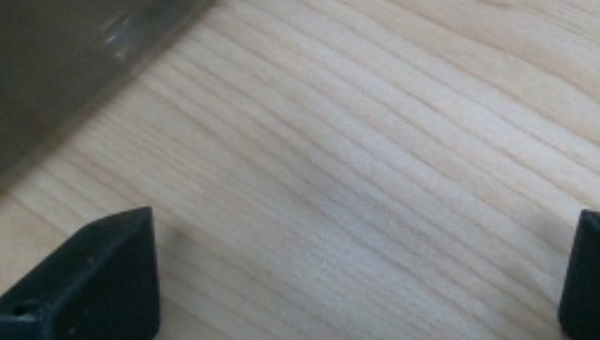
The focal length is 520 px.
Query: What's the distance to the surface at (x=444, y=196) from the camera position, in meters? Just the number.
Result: 0.113
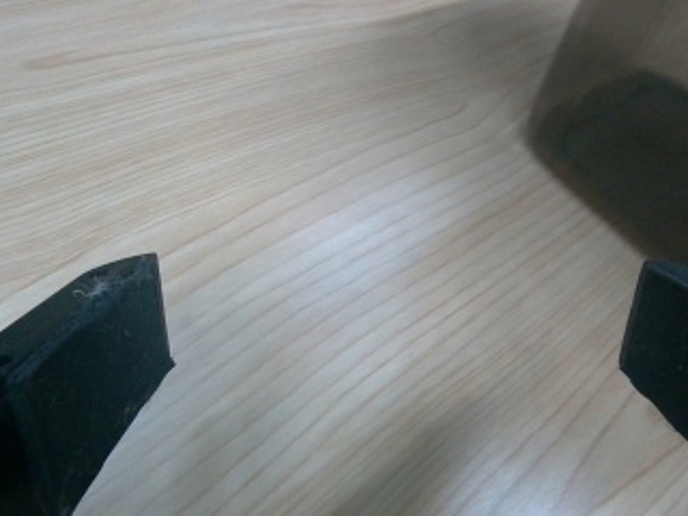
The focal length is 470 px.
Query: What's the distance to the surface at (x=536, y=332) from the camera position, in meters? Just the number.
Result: 0.145
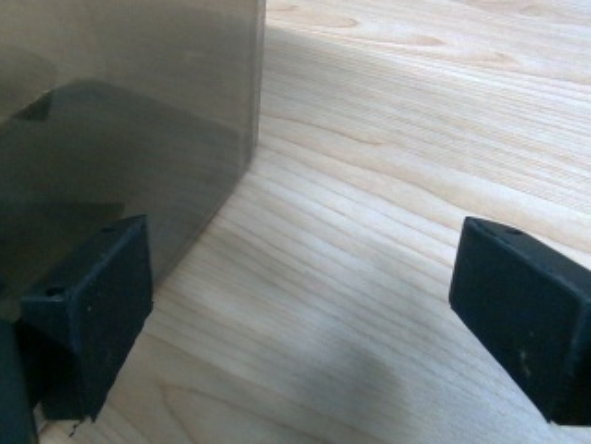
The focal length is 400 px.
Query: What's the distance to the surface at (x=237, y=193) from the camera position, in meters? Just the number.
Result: 0.163
